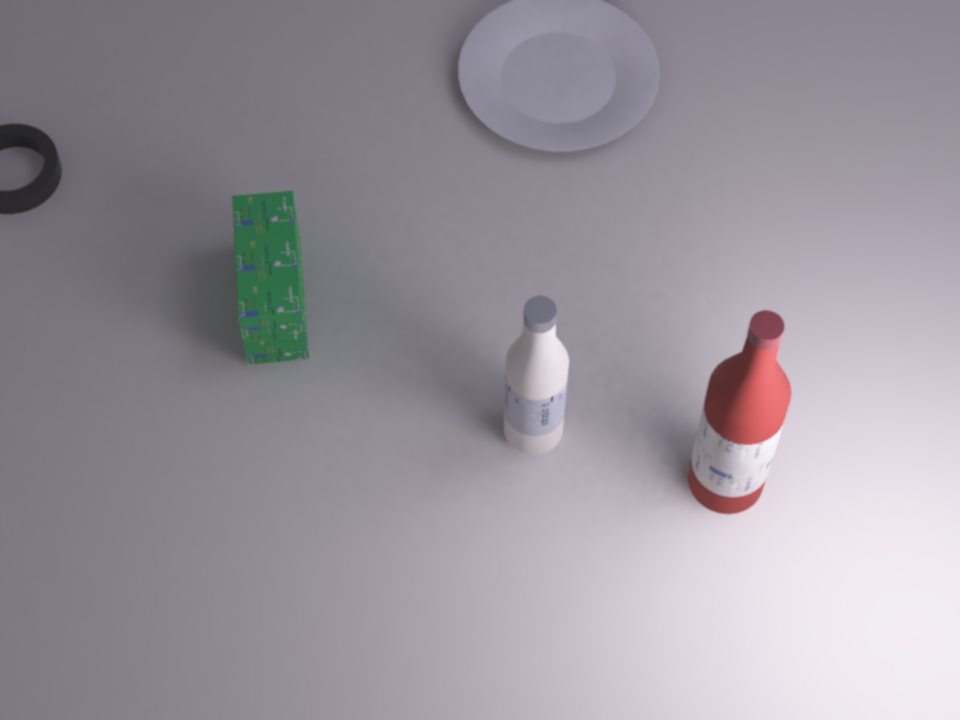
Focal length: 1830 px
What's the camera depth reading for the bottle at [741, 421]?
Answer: 1.65 metres or so.
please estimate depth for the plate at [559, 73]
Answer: Depth: 2.09 metres.
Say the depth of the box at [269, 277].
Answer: It's roughly 1.84 metres from the lens.
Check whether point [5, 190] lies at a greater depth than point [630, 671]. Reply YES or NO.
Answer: YES
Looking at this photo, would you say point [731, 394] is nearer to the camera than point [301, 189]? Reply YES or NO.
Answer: YES
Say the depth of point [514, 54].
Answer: I'd estimate 2.10 metres.
